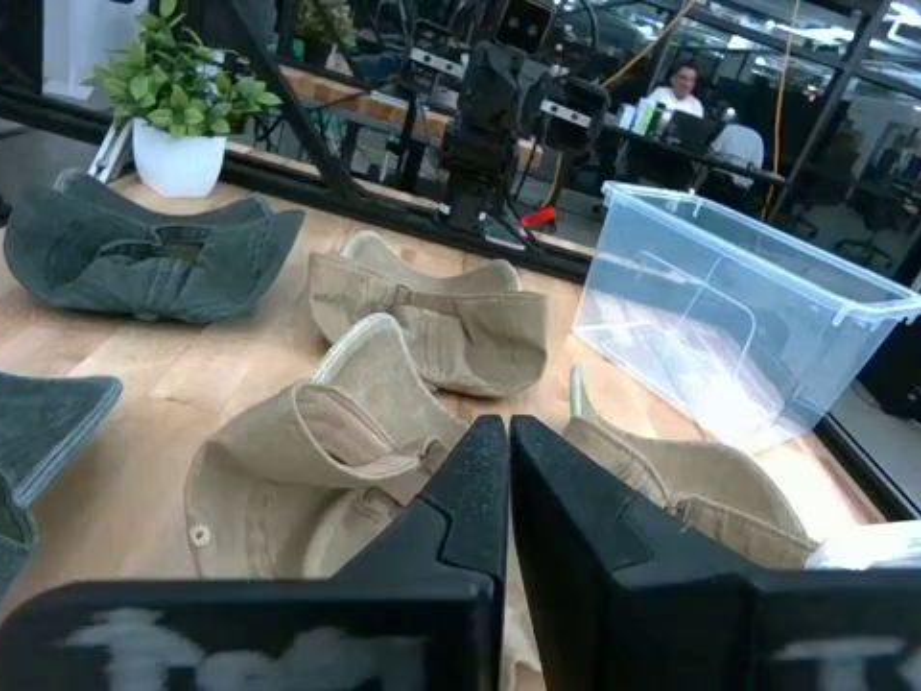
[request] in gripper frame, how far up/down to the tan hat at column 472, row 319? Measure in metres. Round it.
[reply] Move 0.11 meters down.
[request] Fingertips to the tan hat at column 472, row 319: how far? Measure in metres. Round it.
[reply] 0.42 meters in a straight line.
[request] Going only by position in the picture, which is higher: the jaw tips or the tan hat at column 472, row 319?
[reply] The tan hat at column 472, row 319 is higher in the picture.
